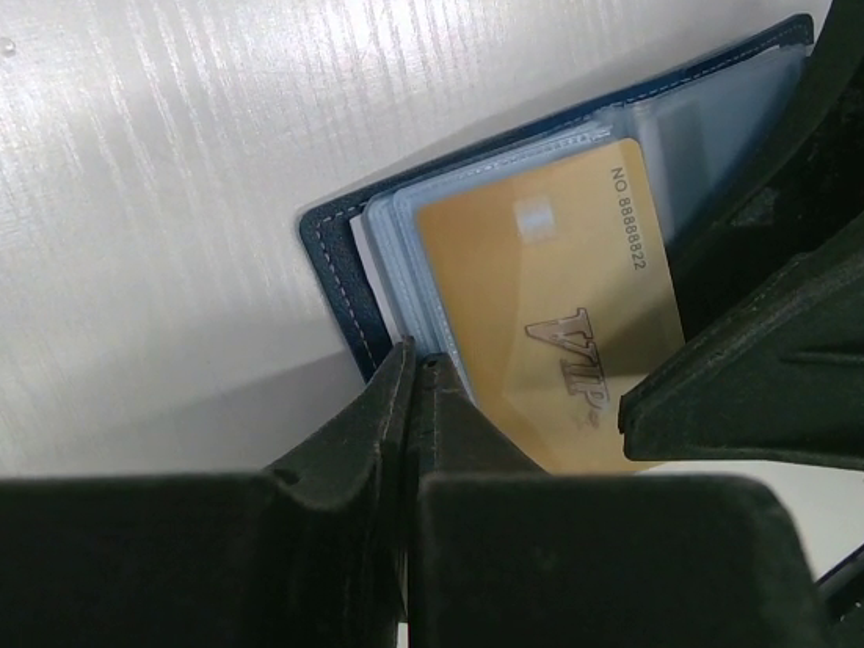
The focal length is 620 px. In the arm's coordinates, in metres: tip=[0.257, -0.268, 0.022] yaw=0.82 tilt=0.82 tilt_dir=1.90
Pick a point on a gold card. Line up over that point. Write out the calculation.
Gold card: pixel (548, 259)
Going straight down, the gripper lands at: (412, 358)
Gap right in the image ≈ 0.024 m
Gap up in the image ≈ 0.027 m
Image right, in the arm's axes = (cos(yaw), sin(yaw)) = (cos(0.82), sin(0.82)) = (0.682, 0.731)
Image up, in the arm's axes = (-sin(yaw), cos(yaw)) = (-0.731, 0.682)
Move = gap right * image right + gap up * image up = 0.024 * (0.682, 0.731) + 0.027 * (-0.731, 0.682) = (-0.003, 0.036) m
New position = tip + move = (0.257, -0.268) + (-0.003, 0.036) = (0.254, -0.232) m
Distance to move = sqrt((-0.003)^2 + 0.036^2) = 0.036 m
Lined up before moving (within 0.02 m)? 0.036 >= 0.02, so no
